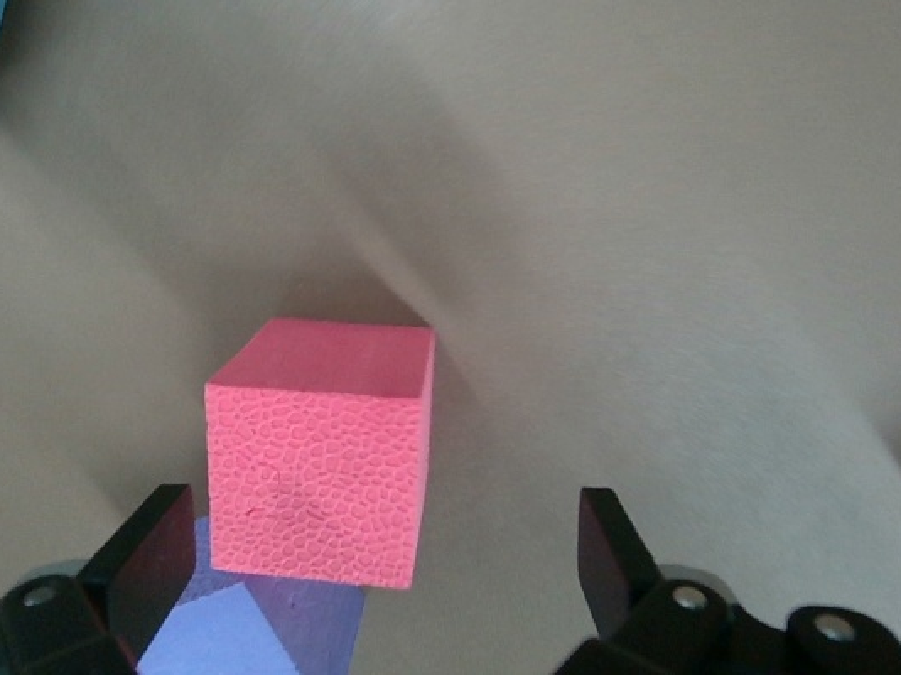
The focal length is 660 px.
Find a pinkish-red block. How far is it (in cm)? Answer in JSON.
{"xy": [318, 409], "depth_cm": 18.0}
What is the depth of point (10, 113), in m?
0.229
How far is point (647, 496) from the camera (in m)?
0.245
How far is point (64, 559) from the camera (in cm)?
27.0
